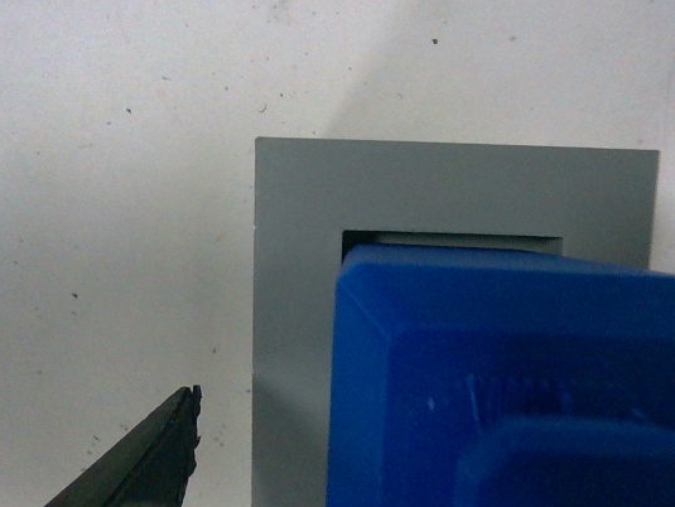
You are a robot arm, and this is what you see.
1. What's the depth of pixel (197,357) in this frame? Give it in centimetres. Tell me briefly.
The distance between the lens and pixel (197,357) is 19 centimetres.
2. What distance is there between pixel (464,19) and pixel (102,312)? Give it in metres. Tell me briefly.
A string stretched from pixel (464,19) to pixel (102,312) would measure 0.17 metres.
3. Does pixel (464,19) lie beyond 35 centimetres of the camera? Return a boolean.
false
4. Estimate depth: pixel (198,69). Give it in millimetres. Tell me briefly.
From the viewpoint of this photo, pixel (198,69) is 188 millimetres away.
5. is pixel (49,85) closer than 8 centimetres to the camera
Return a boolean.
false
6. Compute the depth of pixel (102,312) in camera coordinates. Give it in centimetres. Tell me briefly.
The estimated depth of pixel (102,312) from the camera is 19 centimetres.
